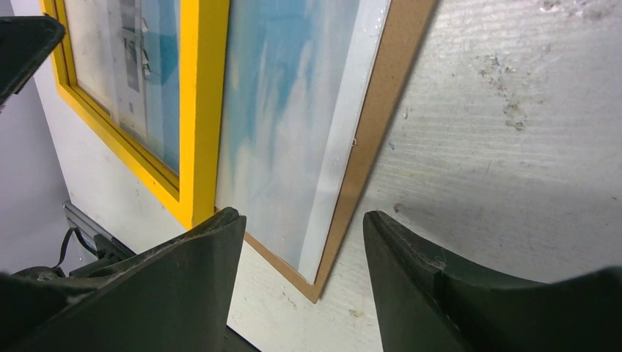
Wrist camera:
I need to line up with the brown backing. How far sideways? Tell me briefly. My estimate is 4.4 cm to the right.
